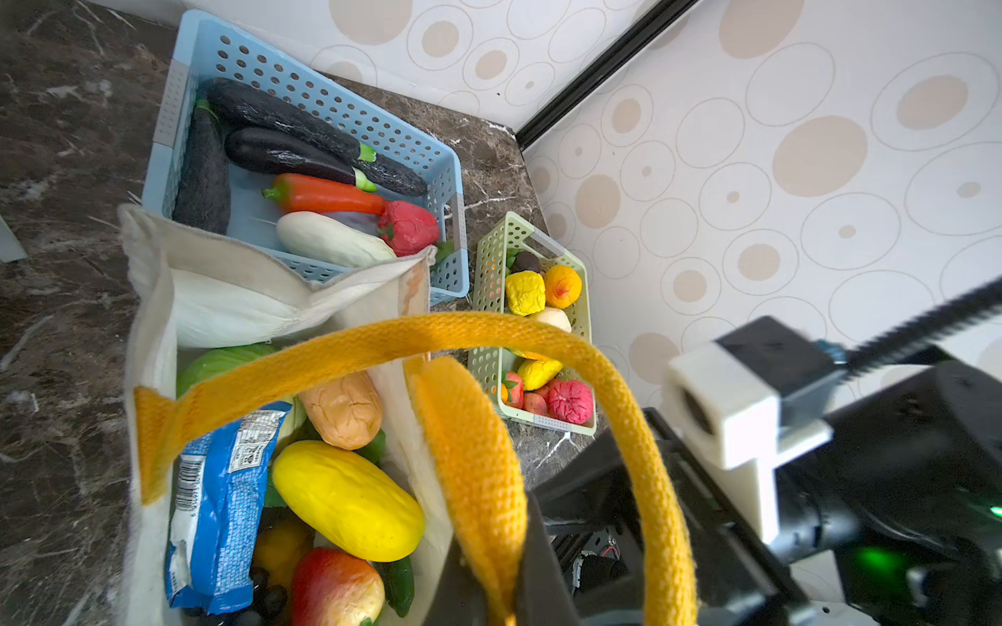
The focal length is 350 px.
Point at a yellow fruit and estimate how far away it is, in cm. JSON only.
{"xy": [348, 499], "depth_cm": 25.3}
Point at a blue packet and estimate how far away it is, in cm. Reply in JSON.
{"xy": [217, 504], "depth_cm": 22.7}
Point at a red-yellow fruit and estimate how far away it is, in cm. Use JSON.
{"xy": [330, 590], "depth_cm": 24.8}
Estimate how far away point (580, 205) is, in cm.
78.9
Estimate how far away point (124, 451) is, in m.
0.265
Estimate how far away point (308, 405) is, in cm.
27.3
